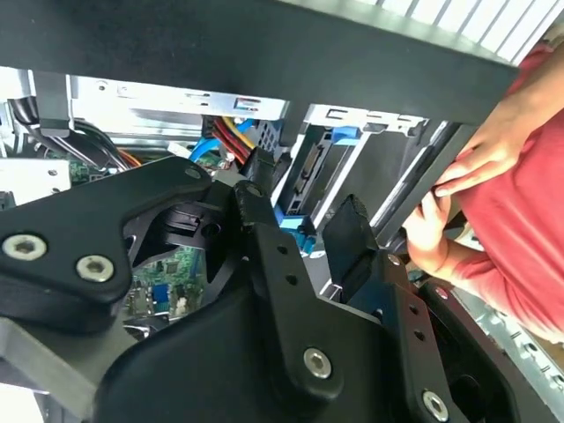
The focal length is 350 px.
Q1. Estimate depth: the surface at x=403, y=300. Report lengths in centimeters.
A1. 9.7 centimeters

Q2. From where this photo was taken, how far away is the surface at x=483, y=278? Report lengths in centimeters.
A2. 76.0 centimeters

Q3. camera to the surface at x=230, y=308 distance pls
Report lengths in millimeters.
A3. 77 millimeters

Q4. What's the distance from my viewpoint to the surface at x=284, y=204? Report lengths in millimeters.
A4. 239 millimeters

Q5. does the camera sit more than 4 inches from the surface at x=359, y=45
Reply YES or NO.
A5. YES

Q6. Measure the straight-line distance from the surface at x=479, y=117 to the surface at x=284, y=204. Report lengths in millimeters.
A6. 132 millimeters

